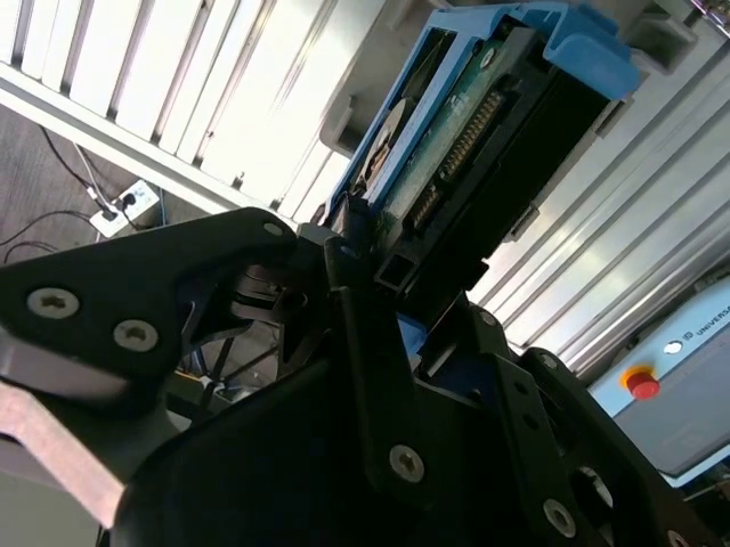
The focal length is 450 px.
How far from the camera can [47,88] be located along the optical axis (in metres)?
0.379

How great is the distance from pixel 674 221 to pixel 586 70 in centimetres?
42.7

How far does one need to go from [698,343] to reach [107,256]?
55.4 cm

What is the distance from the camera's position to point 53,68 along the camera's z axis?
373 millimetres

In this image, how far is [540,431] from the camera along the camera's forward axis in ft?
0.280

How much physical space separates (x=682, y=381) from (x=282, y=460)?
0.571 m

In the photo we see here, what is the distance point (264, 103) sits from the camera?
385mm

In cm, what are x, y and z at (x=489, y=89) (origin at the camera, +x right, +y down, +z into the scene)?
(2.9, -4.1, 10.3)

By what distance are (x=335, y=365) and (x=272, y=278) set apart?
0.110ft

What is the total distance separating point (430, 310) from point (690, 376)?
512 millimetres

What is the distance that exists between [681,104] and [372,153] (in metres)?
0.335

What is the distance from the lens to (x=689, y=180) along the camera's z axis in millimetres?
411

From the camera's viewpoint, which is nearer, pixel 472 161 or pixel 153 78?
pixel 472 161

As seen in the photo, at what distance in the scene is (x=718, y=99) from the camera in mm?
374

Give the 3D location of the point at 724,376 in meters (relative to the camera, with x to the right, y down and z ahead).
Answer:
(0.399, 0.116, 0.493)

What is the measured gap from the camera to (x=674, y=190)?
41.7cm

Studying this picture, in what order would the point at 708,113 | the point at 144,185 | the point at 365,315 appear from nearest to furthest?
1. the point at 365,315
2. the point at 708,113
3. the point at 144,185

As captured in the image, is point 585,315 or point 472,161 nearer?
point 472,161

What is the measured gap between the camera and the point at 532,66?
0.316ft

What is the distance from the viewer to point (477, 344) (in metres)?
0.111

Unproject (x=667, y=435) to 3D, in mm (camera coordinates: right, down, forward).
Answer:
(372, 201, 545)

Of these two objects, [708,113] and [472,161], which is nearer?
[472,161]

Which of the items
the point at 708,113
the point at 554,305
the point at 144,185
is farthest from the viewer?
the point at 144,185
